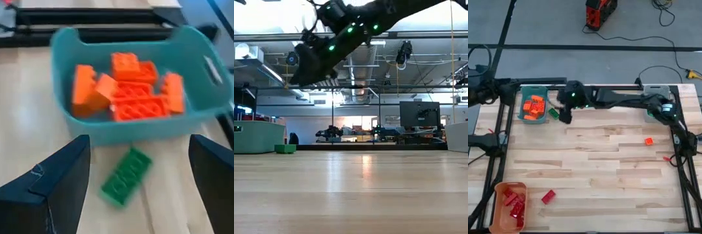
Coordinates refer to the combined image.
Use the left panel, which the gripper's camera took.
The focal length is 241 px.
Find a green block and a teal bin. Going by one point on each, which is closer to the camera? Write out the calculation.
Green block: at (125, 176), depth: about 26.3 cm
Teal bin: at (212, 78), depth: about 31.7 cm
Compare the depths: 26.3 < 31.7
Closer: green block
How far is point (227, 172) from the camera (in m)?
0.077
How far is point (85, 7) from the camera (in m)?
0.448
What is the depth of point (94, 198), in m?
0.263
